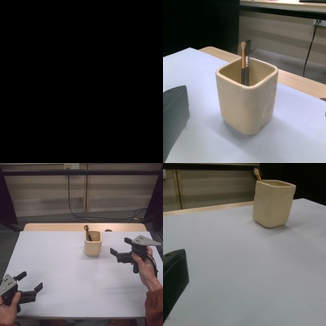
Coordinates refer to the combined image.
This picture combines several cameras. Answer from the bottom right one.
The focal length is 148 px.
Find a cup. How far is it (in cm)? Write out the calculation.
Position in the image: (273, 203)
Edges: (253, 201), (291, 206)
Size in the image = sqrt((291 - 253)^2 + (206 - 201)^2) = 38 px
Actual size ≈ 10.0 cm
Depth = focal length * actual size / size in the image = 148 * 10.0 / 38 = 38.9 cm
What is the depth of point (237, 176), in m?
1.691
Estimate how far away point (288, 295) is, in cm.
21.6
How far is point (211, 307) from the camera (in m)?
0.190
